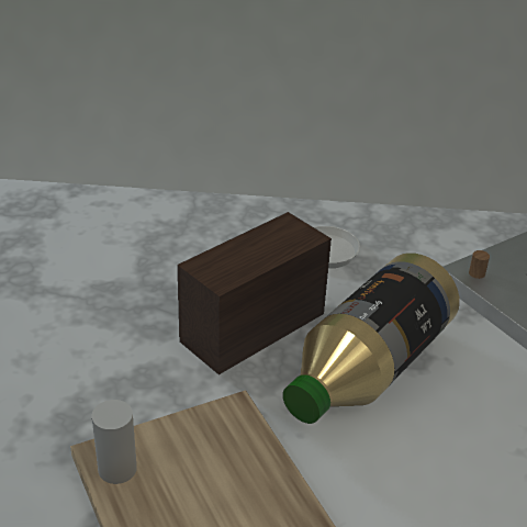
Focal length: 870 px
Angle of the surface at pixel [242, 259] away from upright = 90°
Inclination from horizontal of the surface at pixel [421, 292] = 30°
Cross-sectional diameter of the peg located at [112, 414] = 0.025m
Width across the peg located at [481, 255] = 0.014m
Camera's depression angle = 36°
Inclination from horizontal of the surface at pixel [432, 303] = 50°
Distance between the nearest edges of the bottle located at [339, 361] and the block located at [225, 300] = 0.029m
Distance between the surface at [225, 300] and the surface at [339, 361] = 0.090m
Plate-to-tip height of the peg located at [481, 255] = 0.019m
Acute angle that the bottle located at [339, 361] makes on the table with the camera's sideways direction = 52°
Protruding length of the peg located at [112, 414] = 0.050m
